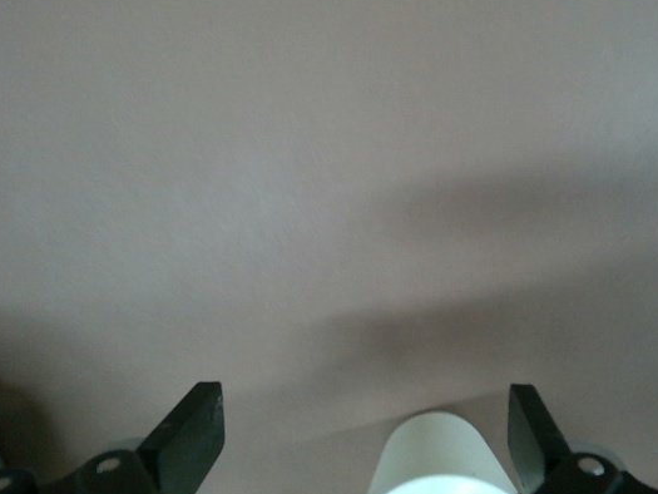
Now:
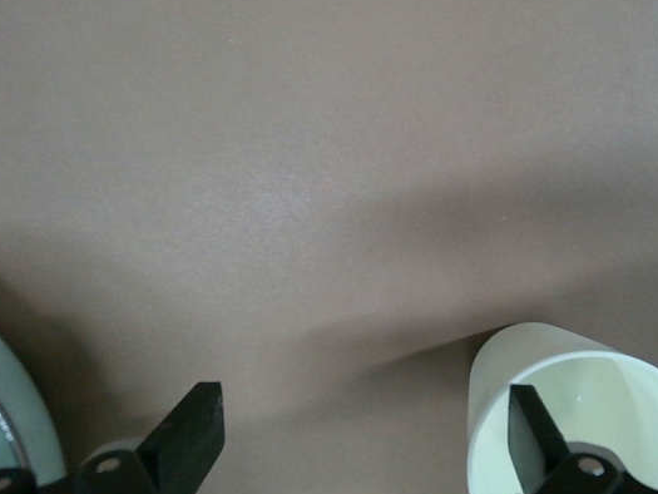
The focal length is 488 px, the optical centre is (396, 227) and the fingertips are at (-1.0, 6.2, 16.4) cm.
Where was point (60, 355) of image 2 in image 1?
[20, 422]
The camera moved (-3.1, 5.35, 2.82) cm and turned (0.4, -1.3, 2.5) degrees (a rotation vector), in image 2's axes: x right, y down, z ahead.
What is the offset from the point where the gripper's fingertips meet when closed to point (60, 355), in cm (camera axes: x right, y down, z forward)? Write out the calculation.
Match in image 1: (20, 422)
Lens distortion: small
With the camera's turn undone = (20, 422) rotated by (-0.4, 1.3, -2.5) degrees = (45, 438)
Shift in y = 438 - 355 = 83 px
Pixels from centre = 438 - 227 = 211 px
Depth = (focal length · move down - pixels from centre · move ahead) / shift = (488 · 5.35 - 211 · 2.82) / 83 = (2610.8 - 595.02) / 83 = 2015.78 / 83 = 24.3 cm
Right of the camera ≈ -16.9 cm
Down from the camera ≈ 6.5 cm
Offset = (right, down, depth) - fingertips = (-16.9, 6.5, 24.3) - (-1.0, 6.2, 16.4) = (-15.9, 0.3, 7.9) cm
Would closing now pinch that exact spot? no
